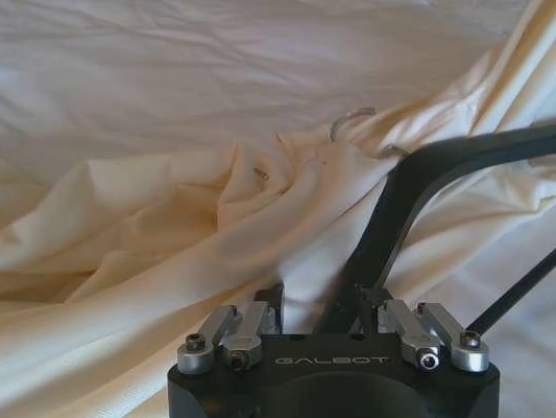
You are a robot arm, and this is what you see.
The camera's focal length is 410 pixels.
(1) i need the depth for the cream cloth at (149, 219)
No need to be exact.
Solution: 0.24 m or so.
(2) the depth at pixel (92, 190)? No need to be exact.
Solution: It's about 0.23 m away.
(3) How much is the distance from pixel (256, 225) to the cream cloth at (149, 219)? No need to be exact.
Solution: It's about 0.07 m.
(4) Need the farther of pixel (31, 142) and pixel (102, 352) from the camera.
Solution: Pixel (31, 142) is the farther one.
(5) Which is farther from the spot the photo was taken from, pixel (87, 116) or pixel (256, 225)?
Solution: That would be pixel (87, 116).
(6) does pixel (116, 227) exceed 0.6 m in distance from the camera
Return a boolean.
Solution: false
